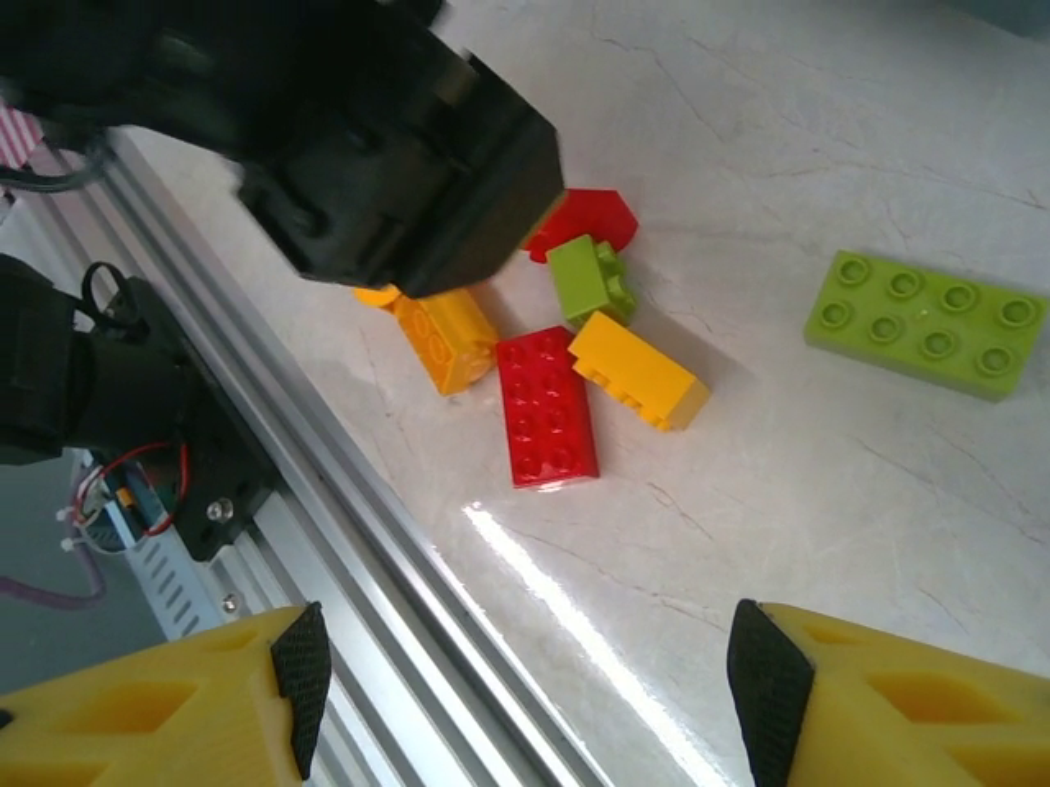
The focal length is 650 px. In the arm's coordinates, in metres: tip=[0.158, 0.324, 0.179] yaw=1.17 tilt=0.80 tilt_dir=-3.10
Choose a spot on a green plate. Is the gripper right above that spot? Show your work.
Green plate: pixel (927, 320)
Where the gripper would land: (710, 585)
Gap right in the image: about 0.081 m
Gap up in the image: about 0.084 m
Image right, in the arm's axes = (cos(yaw), sin(yaw)) = (cos(1.17), sin(1.17)) = (0.390, 0.921)
Image up, in the arm's axes = (-sin(yaw), cos(yaw)) = (-0.921, 0.390)
Move = gap right * image right + gap up * image up = 0.081 * (0.390, 0.921) + 0.084 * (-0.921, 0.390) = (-0.046, 0.107) m
New position = tip + move = (0.158, 0.324) + (-0.046, 0.107) = (0.112, 0.431) m
Length of the move = sqrt((-0.046)^2 + 0.107^2) = 0.116 m
Lined up (within 0.02 m)? 0.116 >= 0.02, so no
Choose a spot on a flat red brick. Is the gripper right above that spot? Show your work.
Flat red brick: pixel (550, 405)
Where the gripper would land: (710, 585)
Gap right in the image: about -0.054 m
Gap up in the image: about 0.072 m
Image right, in the arm's axes = (cos(yaw), sin(yaw)) = (cos(1.17), sin(1.17)) = (0.390, 0.921)
Image up, in the arm's axes = (-sin(yaw), cos(yaw)) = (-0.921, 0.390)
Move = gap right * image right + gap up * image up = -0.054 * (0.390, 0.921) + 0.072 * (-0.921, 0.390) = (-0.087, -0.022) m
New position = tip + move = (0.158, 0.324) + (-0.087, -0.022) = (0.071, 0.302) m
Length of the move = sqrt((-0.087)^2 + (-0.022)^2) = 0.090 m
Lined up (within 0.02 m)? 0.090 >= 0.02, so no
